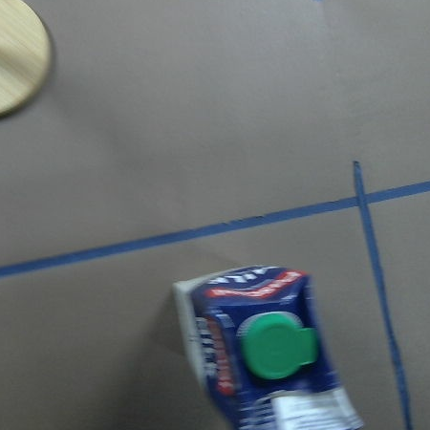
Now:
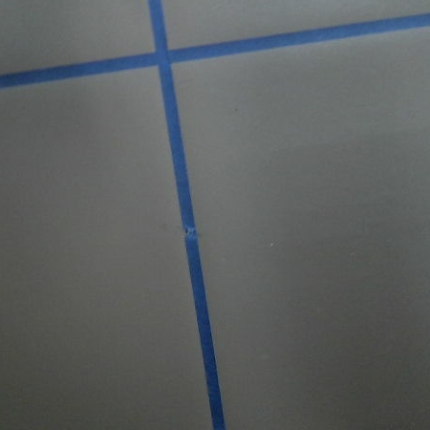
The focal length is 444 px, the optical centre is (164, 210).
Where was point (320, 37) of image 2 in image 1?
[76, 260]
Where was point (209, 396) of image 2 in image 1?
out of view
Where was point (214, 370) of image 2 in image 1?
out of view
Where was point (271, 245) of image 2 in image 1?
out of view
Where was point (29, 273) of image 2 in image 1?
out of view
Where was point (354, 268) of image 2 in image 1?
out of view
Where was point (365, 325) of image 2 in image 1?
out of view
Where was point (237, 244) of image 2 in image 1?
out of view
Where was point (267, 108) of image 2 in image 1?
[34, 320]
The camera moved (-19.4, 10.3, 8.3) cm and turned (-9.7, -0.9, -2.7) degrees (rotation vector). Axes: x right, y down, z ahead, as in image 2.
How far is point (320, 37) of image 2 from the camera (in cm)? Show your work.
In image 1: (76, 260)
Lens distortion: small
Corrected for the turn = (76, 260) rotated by (9.7, 0.9, 2.7) degrees = (83, 181)
Parallax in x = 83 - 320 = -237 px
Pixels from centre = 83 - 164 = -81 px
Depth = (focal length × move right - pixels from centre × move ahead) / parallax = (444 × (-19.4) - (-81) × 8.3) / (-237) = (-8613.6 - (-672.3)) / (-237) = -7941.3 / (-237) = 33.5 cm
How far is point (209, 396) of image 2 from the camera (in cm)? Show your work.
In image 1: out of view, so can't triangulate
Depth ≈ 35.8 cm
